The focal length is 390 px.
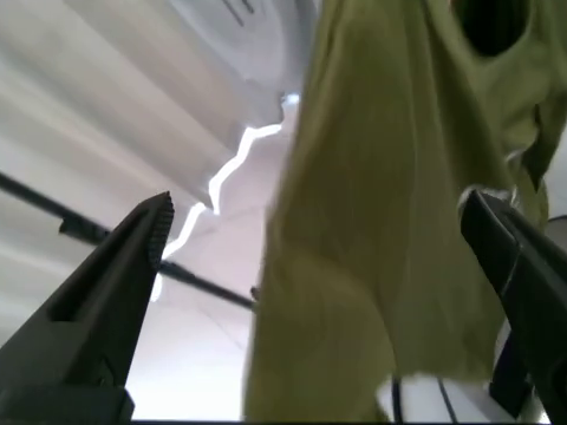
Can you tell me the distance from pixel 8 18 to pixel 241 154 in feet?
2.838

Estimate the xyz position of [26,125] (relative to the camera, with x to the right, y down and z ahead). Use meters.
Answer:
(-0.719, -0.243, 1.072)

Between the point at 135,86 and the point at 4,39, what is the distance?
0.350 m

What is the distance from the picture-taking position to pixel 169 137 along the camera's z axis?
4.547 feet

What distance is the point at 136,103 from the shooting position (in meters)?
1.251

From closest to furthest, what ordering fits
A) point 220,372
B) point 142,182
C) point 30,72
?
1. point 30,72
2. point 220,372
3. point 142,182

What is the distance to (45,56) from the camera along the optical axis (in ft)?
3.390

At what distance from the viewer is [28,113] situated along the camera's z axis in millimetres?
1064

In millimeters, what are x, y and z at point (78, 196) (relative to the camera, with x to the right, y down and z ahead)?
(-665, -52, 1247)

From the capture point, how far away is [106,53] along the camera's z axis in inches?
44.40

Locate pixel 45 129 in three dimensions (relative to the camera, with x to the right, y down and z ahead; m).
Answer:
(-0.688, -0.241, 1.108)

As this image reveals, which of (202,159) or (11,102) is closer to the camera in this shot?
(11,102)

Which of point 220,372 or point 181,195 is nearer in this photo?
point 220,372

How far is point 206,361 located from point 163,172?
26.74 inches

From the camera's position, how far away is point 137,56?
118.8 centimetres

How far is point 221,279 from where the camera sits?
4.524ft

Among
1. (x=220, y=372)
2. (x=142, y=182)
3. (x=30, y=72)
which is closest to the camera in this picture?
(x=30, y=72)

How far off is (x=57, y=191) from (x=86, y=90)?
1.076 feet

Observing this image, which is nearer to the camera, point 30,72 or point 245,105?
point 30,72

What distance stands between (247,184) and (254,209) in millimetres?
127

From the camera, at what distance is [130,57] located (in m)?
1.175

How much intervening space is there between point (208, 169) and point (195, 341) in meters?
0.664

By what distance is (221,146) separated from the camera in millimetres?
1546
